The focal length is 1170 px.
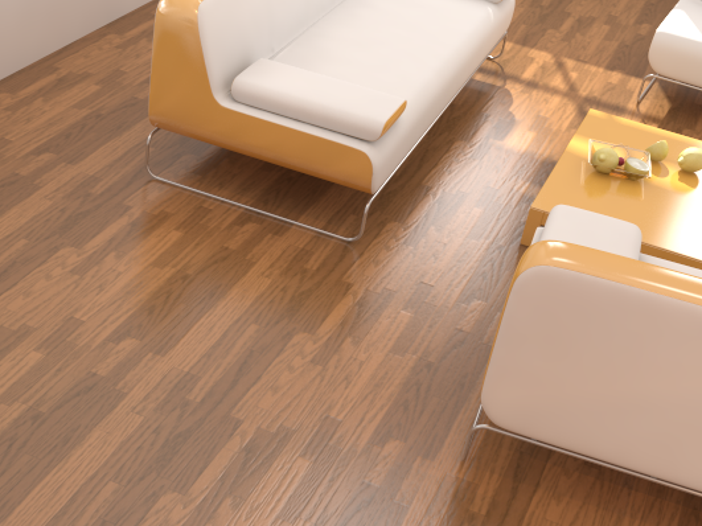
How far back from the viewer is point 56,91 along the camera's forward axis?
4.55 metres

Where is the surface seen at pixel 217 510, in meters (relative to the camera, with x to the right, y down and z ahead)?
(-0.32, 0.59, 2.75)

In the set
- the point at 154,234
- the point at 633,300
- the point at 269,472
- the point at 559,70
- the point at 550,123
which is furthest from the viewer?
the point at 559,70

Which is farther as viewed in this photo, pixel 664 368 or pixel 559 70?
pixel 559 70

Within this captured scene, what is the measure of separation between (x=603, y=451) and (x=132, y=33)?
3153 millimetres

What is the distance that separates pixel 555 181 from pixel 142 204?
1458mm

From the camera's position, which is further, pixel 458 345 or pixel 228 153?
pixel 228 153

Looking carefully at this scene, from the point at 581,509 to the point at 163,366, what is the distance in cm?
117

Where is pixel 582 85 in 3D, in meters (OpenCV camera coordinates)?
(1.05, -0.81, 5.49)

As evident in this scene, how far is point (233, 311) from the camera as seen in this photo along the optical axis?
347 centimetres

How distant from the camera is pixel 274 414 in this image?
309 centimetres

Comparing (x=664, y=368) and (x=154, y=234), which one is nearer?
(x=664, y=368)

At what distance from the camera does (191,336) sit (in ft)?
10.9

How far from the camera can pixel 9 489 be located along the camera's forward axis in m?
2.69

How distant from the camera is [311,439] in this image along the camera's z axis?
119 inches

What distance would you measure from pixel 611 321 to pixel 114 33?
10.3 feet

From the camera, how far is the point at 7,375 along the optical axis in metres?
3.04

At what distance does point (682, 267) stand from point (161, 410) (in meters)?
1.53

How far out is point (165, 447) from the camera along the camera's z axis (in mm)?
2907

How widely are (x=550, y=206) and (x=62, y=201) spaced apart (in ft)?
5.39

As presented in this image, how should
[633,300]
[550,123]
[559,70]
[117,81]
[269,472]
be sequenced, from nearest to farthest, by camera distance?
[633,300] < [269,472] < [117,81] < [550,123] < [559,70]

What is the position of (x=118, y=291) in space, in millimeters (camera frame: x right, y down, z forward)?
(-693, 84, 3459)

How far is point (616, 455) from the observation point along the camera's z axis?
9.38ft
